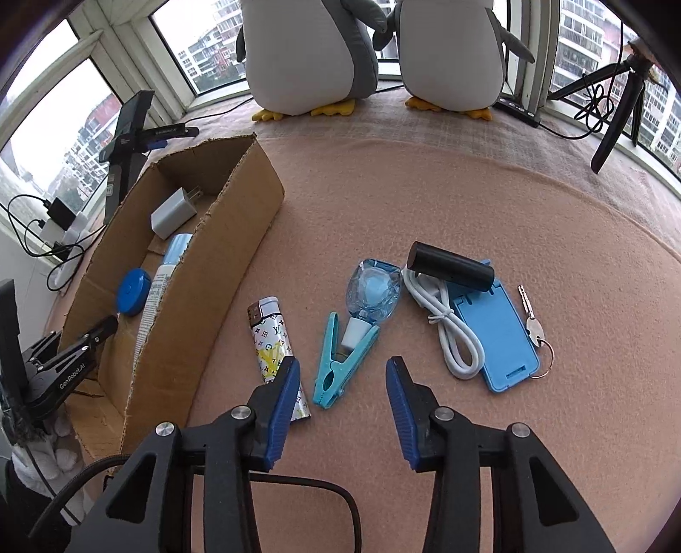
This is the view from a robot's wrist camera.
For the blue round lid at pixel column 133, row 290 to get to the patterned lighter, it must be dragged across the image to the right.
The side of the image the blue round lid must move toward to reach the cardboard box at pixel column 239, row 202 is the right.
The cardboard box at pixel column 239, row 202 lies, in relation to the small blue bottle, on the left side of it in the image.
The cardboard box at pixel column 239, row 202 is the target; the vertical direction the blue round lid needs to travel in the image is up.
